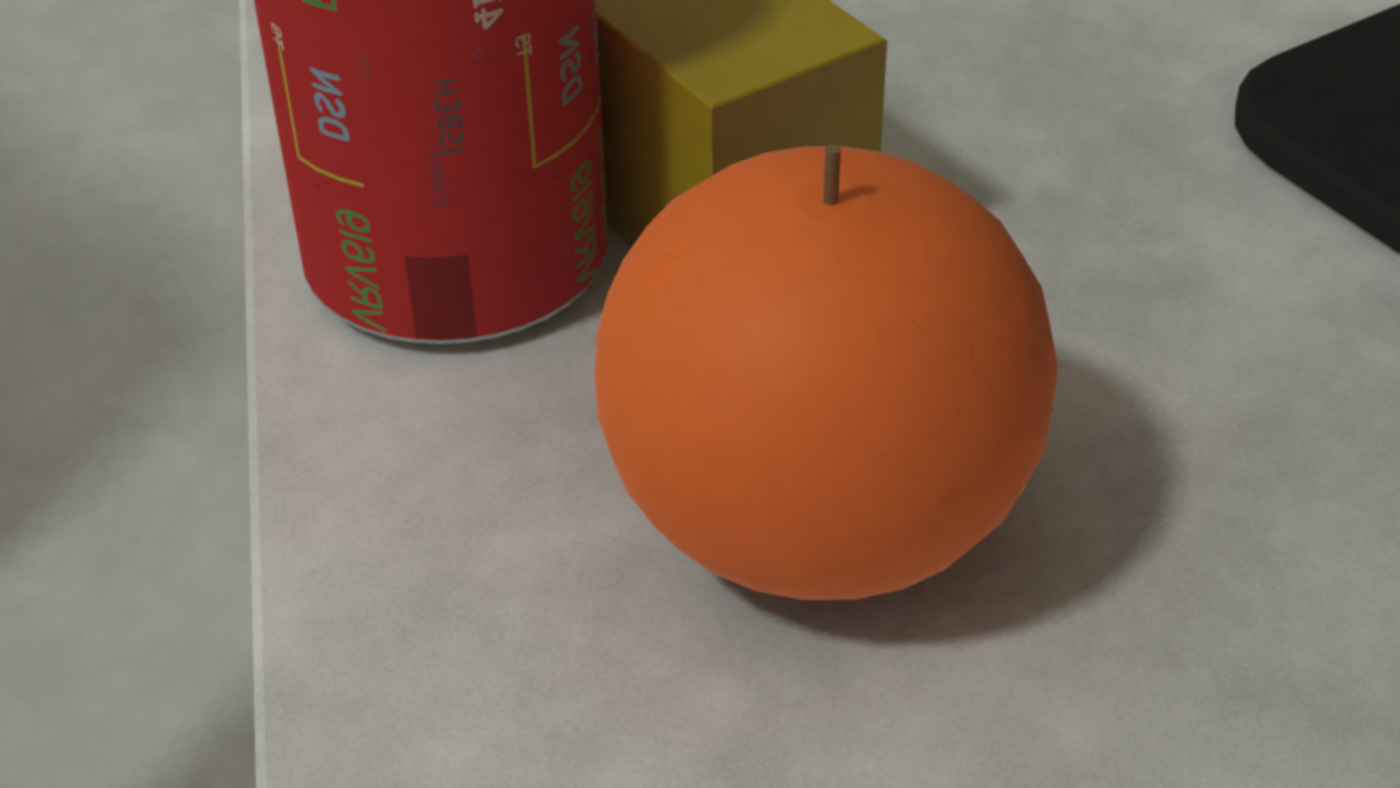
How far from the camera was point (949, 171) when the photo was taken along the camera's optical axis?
455 mm

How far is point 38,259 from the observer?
1446 mm

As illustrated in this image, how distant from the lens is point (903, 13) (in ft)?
1.664

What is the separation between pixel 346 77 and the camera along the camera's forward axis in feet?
1.197

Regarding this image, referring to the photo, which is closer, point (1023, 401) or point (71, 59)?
point (1023, 401)

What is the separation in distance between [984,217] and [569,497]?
0.098 m

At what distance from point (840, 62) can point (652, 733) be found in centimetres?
14.1

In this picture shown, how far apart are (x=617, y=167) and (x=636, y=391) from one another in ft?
0.368

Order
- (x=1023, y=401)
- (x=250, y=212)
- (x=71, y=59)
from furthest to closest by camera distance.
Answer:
(x=71, y=59)
(x=250, y=212)
(x=1023, y=401)

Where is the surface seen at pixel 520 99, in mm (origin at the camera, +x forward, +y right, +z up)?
(373, -34, 56)

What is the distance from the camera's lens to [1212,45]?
494 mm

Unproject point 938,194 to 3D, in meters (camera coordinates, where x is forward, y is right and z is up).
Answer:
(0.329, 0.040, 0.033)

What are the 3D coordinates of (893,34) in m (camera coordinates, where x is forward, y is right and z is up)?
(0.500, 0.049, 0.091)

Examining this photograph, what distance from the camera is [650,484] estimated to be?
32.8 centimetres

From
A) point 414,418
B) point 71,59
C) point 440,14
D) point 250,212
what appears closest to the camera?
point 440,14

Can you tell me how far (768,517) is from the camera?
1.038 ft

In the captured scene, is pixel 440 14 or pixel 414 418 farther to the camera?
pixel 414 418

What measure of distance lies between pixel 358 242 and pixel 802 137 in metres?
0.091

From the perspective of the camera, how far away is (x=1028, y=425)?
0.325m

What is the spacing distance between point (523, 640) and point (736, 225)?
8.5 centimetres

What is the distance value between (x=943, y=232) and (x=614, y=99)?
11.4cm

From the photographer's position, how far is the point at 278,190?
1.484 feet
